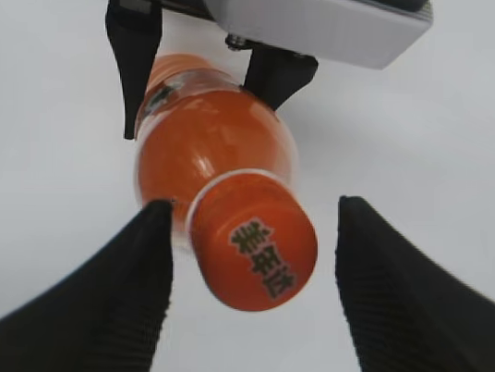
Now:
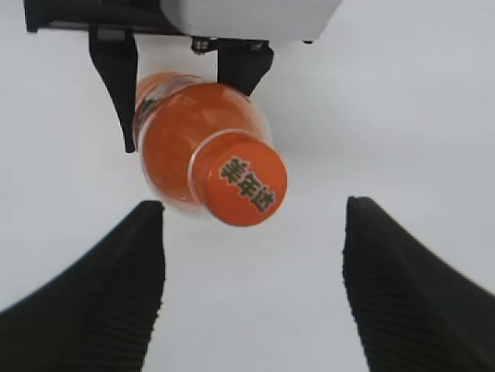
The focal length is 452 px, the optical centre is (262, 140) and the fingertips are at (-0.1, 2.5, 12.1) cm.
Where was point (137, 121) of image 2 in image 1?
[144, 109]
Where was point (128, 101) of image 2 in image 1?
[139, 87]
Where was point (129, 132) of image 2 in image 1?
[132, 118]
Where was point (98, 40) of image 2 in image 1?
[119, 7]
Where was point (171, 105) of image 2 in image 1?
[188, 108]
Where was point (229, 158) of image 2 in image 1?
[247, 219]
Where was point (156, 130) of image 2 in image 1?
[163, 133]
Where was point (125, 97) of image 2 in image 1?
[136, 82]
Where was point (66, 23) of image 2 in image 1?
out of view
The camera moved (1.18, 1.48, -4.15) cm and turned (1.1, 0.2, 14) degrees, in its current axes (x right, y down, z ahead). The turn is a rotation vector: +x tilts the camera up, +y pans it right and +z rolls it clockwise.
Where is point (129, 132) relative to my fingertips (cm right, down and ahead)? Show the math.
Match in image 1: (132, 118)
Lens distortion: small
Corrected for the turn = (132, 118) rotated by (-1.1, -0.2, -14) degrees = (130, 159)
Shift in y = 159 - 132 = 27 px
Pixels from centre = 159 - 140 = 19 px
Depth = (focal length * move down - pixels from centre * move ahead) / shift = (452 * 1.48 - 19 * (-4.15)) / 27 = (668.96 - (-78.85)) / 27 = 747.81 / 27 = 27.7 cm
Right of the camera = (x - centre x) * depth / focal length = (129 - 262) * 27.7 / 452 = -8.2 cm
Down from the camera = (y - centre y) * depth / focal length = (132 - 140) * 27.7 / 452 = -0.5 cm
Offset = (right, down, depth) - fingertips = (-8.2, -0.5, 27.7) - (-0.1, 2.5, 12.1) = (-8.1, -3.0, 15.6) cm
Between the fingers? no
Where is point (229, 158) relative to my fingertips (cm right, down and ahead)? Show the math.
Match in image 1: (247, 219)
Lens distortion: small
Corrected for the turn = (247, 219) rotated by (-1.1, -0.2, -14) degrees = (266, 229)
Shift in y = 229 - 158 = 71 px
Pixels from centre = 229 - 140 = 89 px
Depth = (focal length * move down - pixels from centre * move ahead) / shift = (452 * 1.48 - 89 * (-4.15)) / 71 = (668.96 - (-369.35)) / 71 = 1038.31 / 71 = 14.6 cm
Right of the camera = (x - centre x) * depth / focal length = (229 - 262) * 14.6 / 452 = -1.1 cm
Down from the camera = (y - centre y) * depth / focal length = (158 - 140) * 14.6 / 452 = 0.6 cm
Offset = (right, down, depth) - fingertips = (-1.1, 0.6, 14.6) - (-0.1, 2.5, 12.1) = (-1.0, -1.9, 2.5) cm
Between the fingers? no
